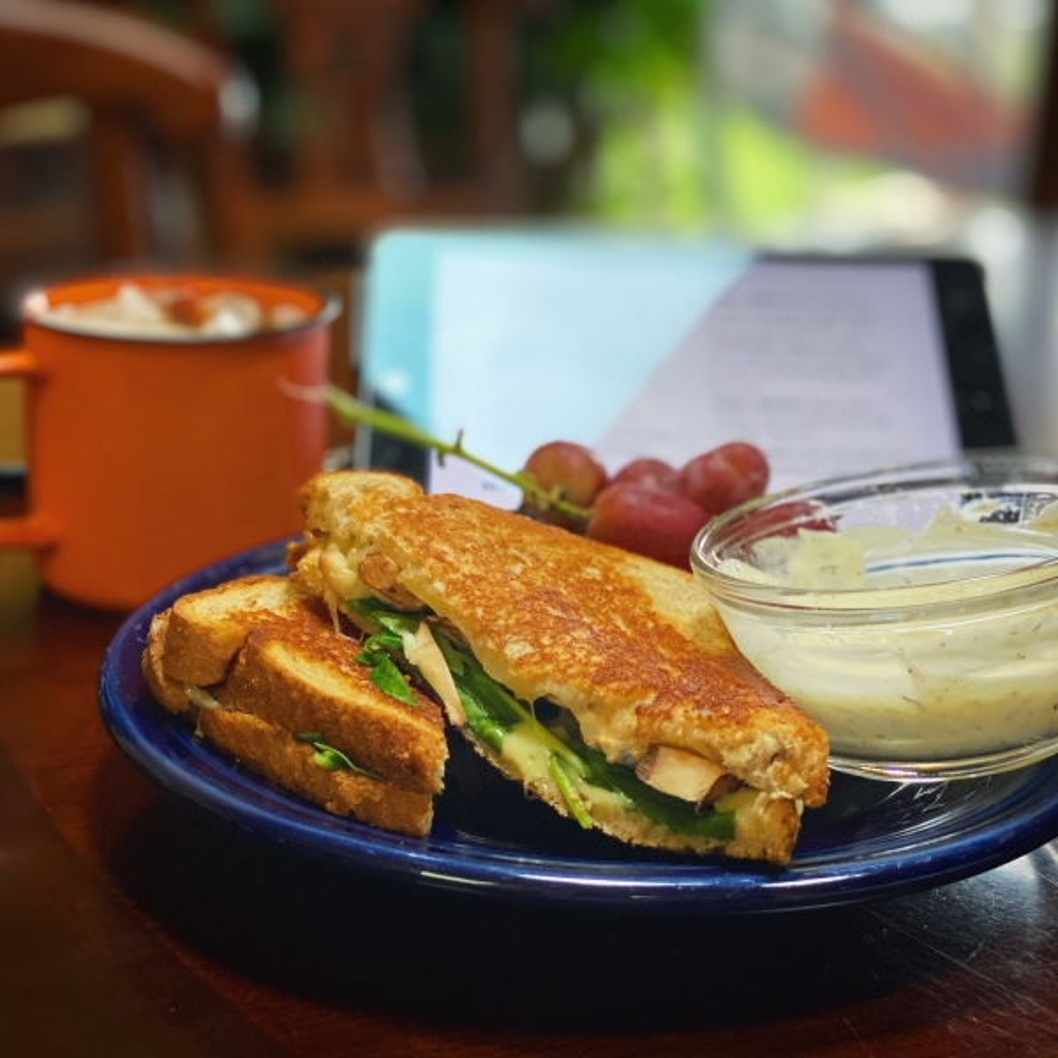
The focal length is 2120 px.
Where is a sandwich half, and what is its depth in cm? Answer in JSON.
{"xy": [568, 663], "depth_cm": 48.0}
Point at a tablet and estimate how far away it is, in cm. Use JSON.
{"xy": [674, 351], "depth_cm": 74.5}
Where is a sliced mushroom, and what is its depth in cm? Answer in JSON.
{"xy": [685, 774], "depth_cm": 46.9}
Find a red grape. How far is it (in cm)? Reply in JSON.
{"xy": [648, 522], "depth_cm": 58.8}
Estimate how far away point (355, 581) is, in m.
0.520
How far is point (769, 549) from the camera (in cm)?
54.7
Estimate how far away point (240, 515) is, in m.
0.651
